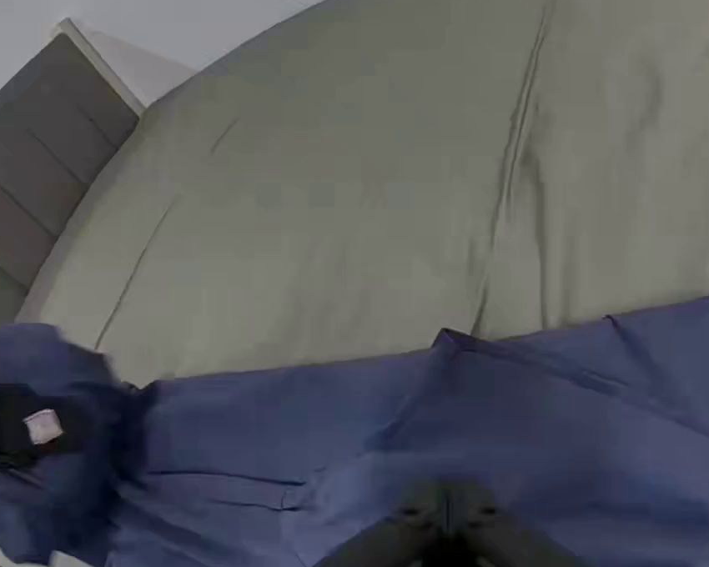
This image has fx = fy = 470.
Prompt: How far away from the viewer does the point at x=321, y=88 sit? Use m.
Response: 0.625 meters.

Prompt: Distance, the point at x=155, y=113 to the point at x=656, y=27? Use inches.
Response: 45.8 inches.

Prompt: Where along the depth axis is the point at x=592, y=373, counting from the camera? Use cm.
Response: 21.4 centimeters.

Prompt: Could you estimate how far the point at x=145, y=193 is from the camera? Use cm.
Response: 76.5 centimeters.

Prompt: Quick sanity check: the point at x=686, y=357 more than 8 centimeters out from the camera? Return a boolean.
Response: True

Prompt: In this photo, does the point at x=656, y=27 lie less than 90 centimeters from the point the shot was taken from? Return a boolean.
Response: True

